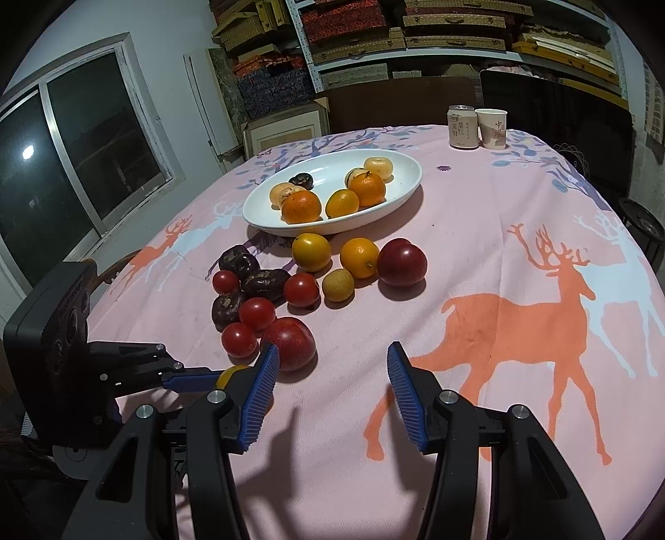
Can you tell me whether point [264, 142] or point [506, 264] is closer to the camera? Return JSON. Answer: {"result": "point [506, 264]"}
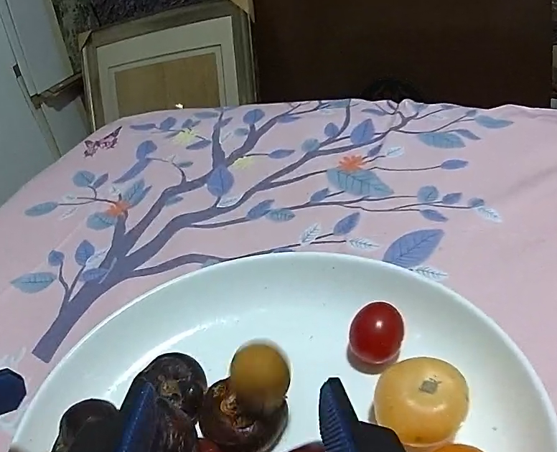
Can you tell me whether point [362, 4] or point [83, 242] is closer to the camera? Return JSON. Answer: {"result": "point [83, 242]"}
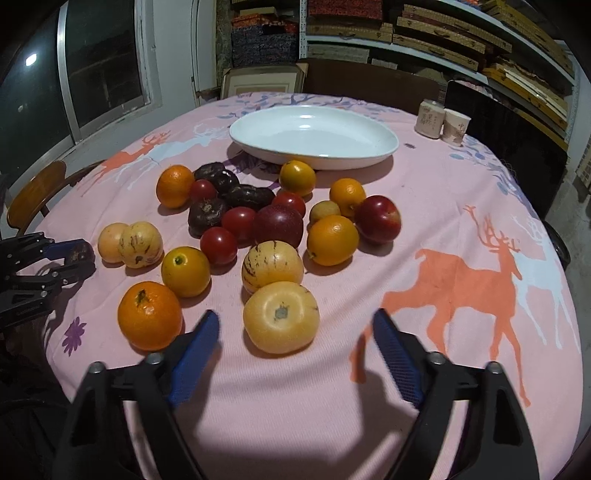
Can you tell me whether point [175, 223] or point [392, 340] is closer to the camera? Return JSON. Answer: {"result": "point [392, 340]"}
